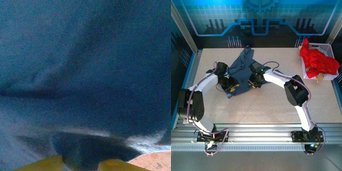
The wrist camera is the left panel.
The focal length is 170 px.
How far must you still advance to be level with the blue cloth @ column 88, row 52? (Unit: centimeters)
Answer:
2.3
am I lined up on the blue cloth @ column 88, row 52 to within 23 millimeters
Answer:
No
